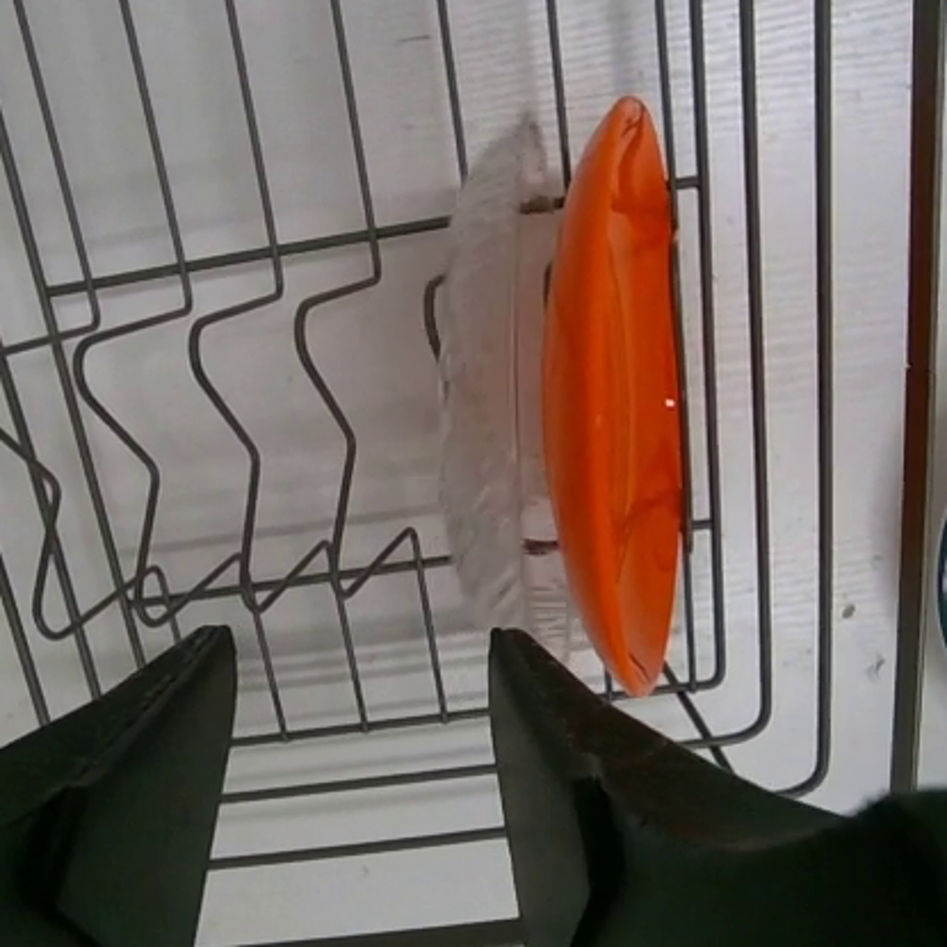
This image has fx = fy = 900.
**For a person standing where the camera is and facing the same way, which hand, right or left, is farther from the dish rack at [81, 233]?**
right

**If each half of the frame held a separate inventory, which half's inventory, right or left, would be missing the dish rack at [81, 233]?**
right

